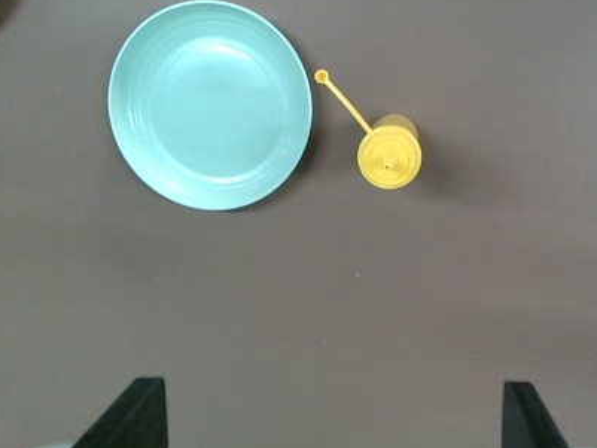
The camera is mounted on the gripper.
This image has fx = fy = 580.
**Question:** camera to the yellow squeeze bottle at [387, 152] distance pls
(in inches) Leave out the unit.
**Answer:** 16.6

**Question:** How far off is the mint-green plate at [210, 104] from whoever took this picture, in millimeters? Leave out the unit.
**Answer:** 564

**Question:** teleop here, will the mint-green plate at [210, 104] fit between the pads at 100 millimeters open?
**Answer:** No.

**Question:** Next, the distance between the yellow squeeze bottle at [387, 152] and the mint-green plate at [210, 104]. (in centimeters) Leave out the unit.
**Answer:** 22.9

